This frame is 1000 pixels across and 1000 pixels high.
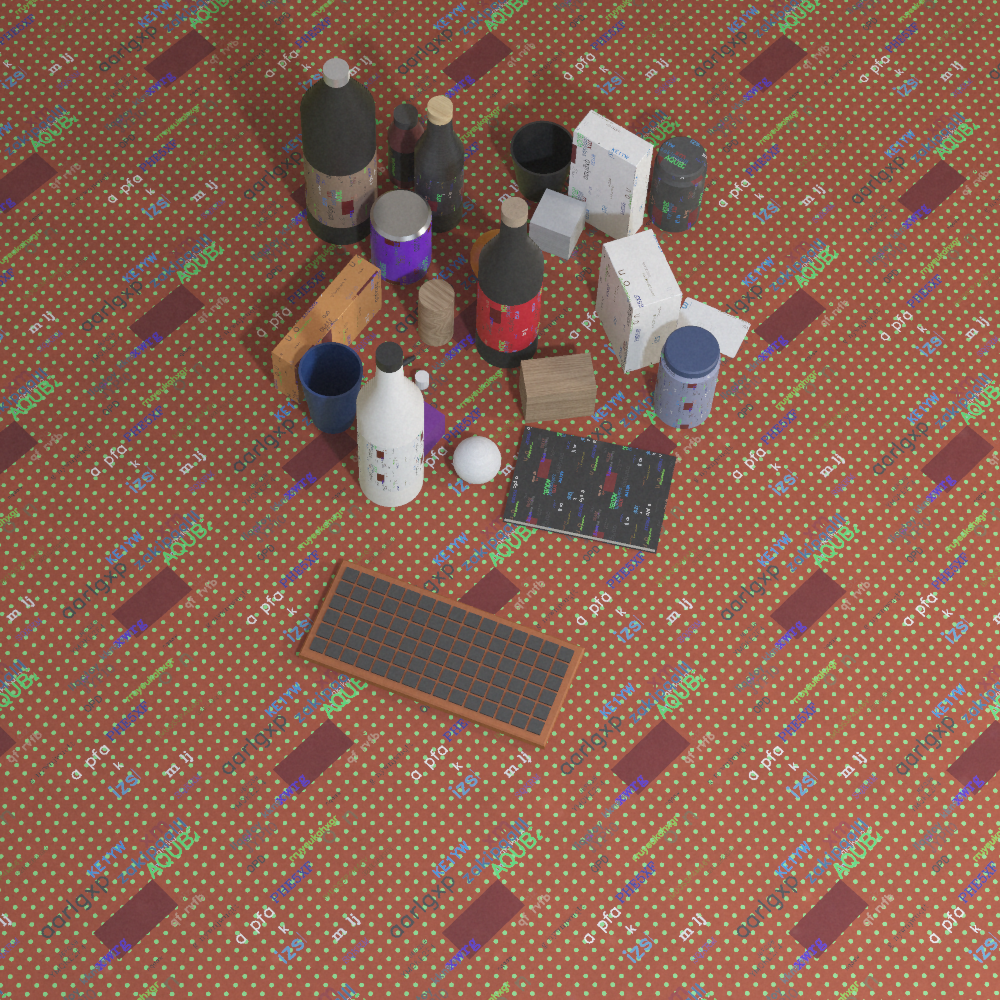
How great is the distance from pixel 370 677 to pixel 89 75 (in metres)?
0.910

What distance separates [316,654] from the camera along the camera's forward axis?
3.136 meters

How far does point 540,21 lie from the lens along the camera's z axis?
3553mm

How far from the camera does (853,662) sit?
3.166 metres

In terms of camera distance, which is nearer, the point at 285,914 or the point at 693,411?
the point at 285,914

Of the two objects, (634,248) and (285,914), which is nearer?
(285,914)

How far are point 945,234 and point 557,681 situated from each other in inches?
30.98

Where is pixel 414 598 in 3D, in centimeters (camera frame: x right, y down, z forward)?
(-9.9, 11.4, 316.7)

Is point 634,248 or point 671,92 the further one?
point 671,92

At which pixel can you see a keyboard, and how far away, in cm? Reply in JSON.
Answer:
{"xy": [442, 653], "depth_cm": 313.8}

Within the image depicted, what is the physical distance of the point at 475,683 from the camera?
3123mm

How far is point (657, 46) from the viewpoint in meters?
3.541

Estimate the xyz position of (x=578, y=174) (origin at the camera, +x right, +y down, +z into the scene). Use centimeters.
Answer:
(9.5, -39.6, 334.0)

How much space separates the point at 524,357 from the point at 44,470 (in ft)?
1.928

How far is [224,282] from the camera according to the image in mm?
3367

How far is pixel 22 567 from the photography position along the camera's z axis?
3189mm

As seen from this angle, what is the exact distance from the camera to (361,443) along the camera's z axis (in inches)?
123.31

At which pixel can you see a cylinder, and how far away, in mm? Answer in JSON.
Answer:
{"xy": [436, 312], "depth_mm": 3261}

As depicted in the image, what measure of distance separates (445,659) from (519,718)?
111 mm
